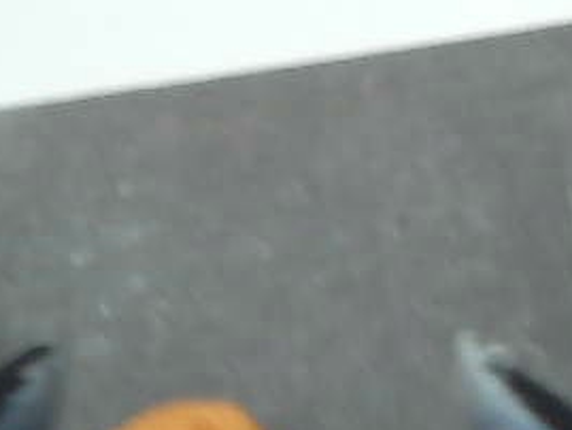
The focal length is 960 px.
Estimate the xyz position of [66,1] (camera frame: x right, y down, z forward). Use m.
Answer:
(-0.171, -0.167, 0.740)

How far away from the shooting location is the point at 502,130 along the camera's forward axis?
0.610 meters

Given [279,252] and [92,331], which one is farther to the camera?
[279,252]

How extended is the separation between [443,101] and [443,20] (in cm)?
11.4

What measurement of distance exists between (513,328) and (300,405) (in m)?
0.103

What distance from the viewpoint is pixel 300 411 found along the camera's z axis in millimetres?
407

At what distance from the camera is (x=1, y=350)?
47.9 centimetres

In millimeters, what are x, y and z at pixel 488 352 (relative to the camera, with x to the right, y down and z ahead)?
(87, 59, 415)

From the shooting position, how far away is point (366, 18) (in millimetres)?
749

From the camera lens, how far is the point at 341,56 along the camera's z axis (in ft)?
2.516

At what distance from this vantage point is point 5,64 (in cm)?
76.5

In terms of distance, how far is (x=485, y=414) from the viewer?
123 mm

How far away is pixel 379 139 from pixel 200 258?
0.165 m

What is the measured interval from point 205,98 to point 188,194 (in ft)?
0.534

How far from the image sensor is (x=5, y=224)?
0.598 metres

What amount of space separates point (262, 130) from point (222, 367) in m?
0.261

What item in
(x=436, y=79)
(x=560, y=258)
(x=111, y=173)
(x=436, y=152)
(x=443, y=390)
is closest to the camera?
(x=443, y=390)

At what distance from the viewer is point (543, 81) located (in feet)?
2.197

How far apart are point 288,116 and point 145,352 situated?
0.893 ft

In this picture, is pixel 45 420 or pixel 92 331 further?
pixel 92 331

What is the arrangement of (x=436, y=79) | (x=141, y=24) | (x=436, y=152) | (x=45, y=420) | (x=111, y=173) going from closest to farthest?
(x=45, y=420)
(x=436, y=152)
(x=111, y=173)
(x=436, y=79)
(x=141, y=24)

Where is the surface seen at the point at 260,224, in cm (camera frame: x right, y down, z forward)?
(-1.5, 0.5, 55.0)

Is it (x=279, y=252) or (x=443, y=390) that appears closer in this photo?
(x=443, y=390)
